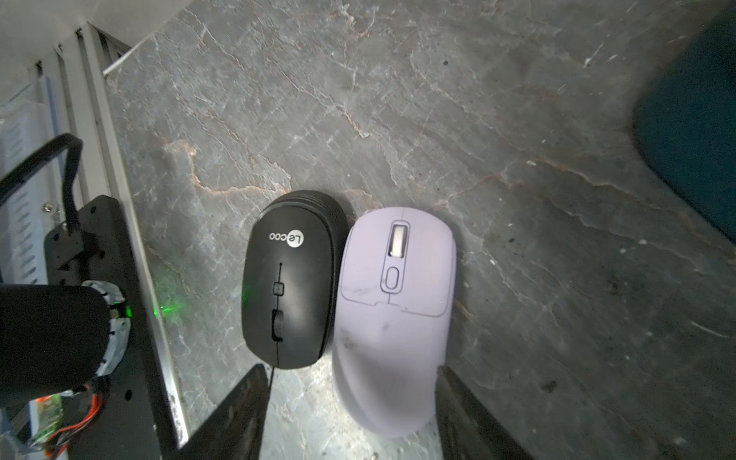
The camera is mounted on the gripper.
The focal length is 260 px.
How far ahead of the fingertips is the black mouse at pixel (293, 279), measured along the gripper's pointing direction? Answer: Close to 5.0 centimeters.
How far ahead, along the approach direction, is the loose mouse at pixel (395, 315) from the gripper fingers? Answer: Close to 2.6 centimeters.
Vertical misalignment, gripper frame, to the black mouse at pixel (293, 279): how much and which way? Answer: 0.4 centimeters up relative to the gripper axis.
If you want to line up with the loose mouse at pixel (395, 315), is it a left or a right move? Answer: Right, I think.
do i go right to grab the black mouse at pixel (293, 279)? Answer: no
